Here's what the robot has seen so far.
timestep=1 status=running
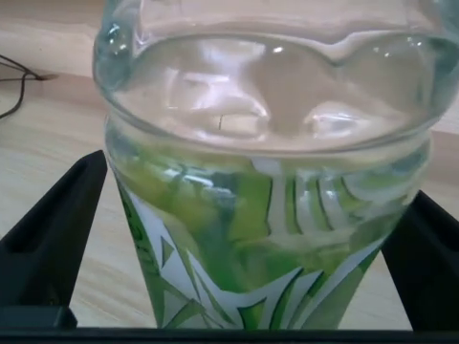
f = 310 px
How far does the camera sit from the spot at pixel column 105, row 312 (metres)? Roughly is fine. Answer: 0.19 m
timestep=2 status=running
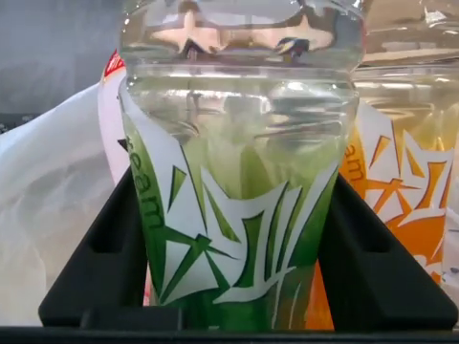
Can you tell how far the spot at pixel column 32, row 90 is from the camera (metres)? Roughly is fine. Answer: 0.47 m
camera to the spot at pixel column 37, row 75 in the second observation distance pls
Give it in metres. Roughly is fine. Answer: 0.47 m
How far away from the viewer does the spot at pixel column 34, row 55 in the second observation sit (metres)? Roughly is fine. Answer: 0.46 m
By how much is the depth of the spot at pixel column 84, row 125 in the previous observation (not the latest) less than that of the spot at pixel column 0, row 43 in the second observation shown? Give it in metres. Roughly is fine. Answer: 0.06 m
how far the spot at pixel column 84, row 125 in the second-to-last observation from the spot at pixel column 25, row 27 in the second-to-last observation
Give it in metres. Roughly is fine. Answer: 0.41 m
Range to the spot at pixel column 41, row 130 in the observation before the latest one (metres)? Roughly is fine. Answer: 0.41 m
